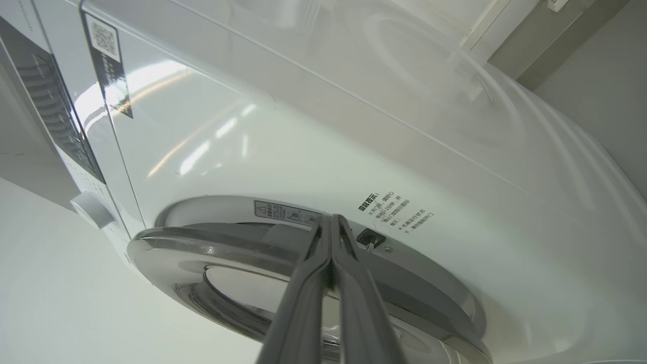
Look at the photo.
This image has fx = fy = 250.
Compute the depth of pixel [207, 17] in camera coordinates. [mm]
Maybe 142 millimetres.
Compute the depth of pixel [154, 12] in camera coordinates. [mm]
About 132 millimetres.
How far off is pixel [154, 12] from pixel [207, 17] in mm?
Best guess: 28 millimetres.
